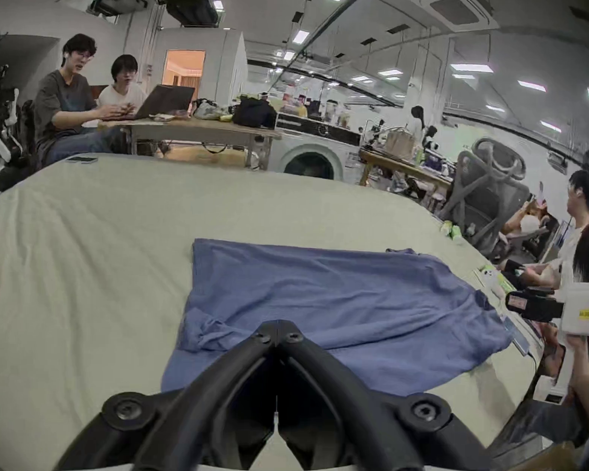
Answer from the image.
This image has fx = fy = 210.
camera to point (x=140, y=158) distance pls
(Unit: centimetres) 76
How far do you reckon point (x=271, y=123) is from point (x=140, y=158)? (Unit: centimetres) 74
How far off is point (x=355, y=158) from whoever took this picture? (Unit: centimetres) 136
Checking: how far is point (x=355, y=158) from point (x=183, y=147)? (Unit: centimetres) 138
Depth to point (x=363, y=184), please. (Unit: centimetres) 151
